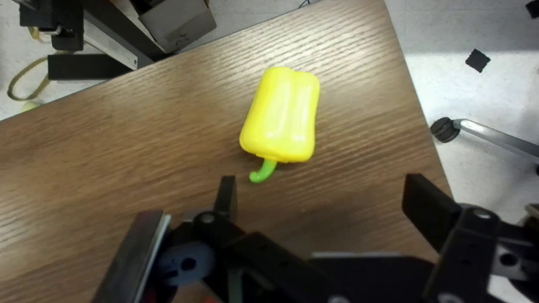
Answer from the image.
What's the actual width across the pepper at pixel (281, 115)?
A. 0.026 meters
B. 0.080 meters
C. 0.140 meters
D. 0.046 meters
D

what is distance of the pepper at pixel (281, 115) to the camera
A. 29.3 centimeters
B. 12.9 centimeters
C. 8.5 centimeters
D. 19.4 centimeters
D

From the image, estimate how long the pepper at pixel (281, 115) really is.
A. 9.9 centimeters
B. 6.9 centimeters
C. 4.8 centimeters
B

